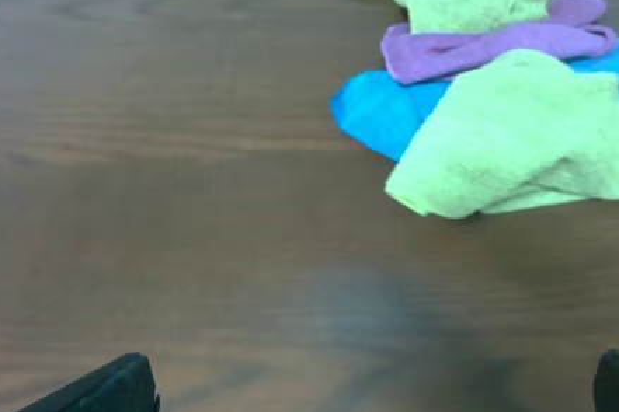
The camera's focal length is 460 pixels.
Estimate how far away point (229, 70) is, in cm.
44.9
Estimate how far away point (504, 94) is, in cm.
29.2
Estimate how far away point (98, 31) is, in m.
0.49
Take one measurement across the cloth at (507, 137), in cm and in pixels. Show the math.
Real size ≈ 11.2 cm
Edges: (498, 58), (516, 210)
Size in the image = √((516 − 498)² + (210 − 58)²) = 153 px
